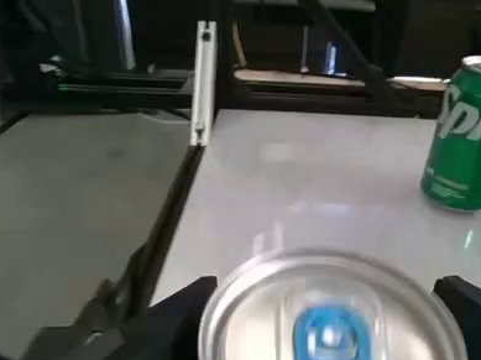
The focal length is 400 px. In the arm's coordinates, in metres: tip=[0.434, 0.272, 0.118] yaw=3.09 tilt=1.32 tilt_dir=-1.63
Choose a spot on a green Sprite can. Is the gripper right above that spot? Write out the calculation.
Green Sprite can: at (477, 131)
Spot straight below the gripper: below the image
Gap right in the image ≈ 0.134 m
Gap up in the image ≈ 0.215 m
Image right, in the arm's axes = (cos(yaw), sin(yaw)) = (cos(3.09), sin(3.09)) = (-0.999, 0.052)
Image up, in the arm's axes = (-sin(yaw), cos(yaw)) = (-0.052, -0.999)
Move = gap right · image right + gap up · image up = 0.134 · (-0.999, 0.052) + 0.215 · (-0.052, -0.999) = (-0.145, -0.208) m
Goal = tip + move = (0.434, 0.272) + (-0.145, -0.208) = (0.289, 0.064) m
Distance to move = √((-0.145)² + (-0.208)²) = 0.254 m
Lined up (within 0.02 m)? 0.254 ≥ 0.02, so no
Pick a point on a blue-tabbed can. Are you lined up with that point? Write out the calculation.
Blue-tabbed can: at (332, 353)
Spot straight below the gripper: below the image
Gap right in the image ≈ -0.002 m
Gap up in the image ≈ -0.030 m, ignoring height (the point only appears above the landing spot because of the viewpoint)
Image right, in the arm's axes = (cos(yaw), sin(yaw)) = (cos(3.09), sin(3.09)) = (-0.999, 0.052)
Image up, in the arm's axes = (-sin(yaw), cos(yaw)) = (-0.052, -0.999)
Move = gap right · image right + gap up · image up = -0.002 · (-0.999, 0.052) + (-0.030) · (-0.052, -0.999) = (0.004, 0.030) m
Goal = tip + move = (0.434, 0.272) + (0.004, 0.030) = (0.438, 0.302) m
Distance to move = √(0.004² + 0.030²) = 0.030 m
Lined up (within 0.02 m)? 0.030 ≥ 0.02, so no
